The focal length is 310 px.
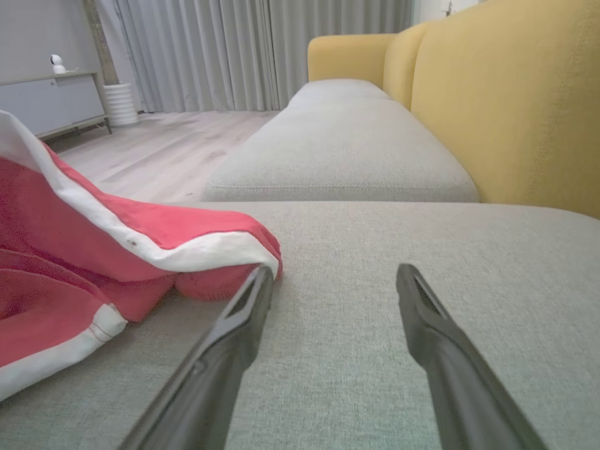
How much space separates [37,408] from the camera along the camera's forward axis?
0.565 ft

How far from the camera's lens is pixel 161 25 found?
348.6 centimetres

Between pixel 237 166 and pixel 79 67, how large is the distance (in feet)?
10.58

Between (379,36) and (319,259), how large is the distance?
279.9cm

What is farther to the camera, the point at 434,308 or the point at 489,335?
the point at 489,335

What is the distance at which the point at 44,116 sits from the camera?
2259mm

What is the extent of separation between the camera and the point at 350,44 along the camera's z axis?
2.54 metres

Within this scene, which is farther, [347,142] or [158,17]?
[158,17]

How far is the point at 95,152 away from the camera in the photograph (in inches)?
91.38

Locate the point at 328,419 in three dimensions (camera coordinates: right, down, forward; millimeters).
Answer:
(15, 102, 153)

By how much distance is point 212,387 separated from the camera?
6.6cm

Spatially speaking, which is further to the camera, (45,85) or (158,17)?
(158,17)

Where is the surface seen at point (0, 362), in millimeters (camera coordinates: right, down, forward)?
(-167, 76, 173)

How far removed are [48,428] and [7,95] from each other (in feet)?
8.53

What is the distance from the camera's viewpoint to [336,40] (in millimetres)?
2621

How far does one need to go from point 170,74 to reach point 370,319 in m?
4.18

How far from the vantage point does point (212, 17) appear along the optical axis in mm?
3386

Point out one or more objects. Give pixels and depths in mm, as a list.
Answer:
- garment [55,250]: 208 mm
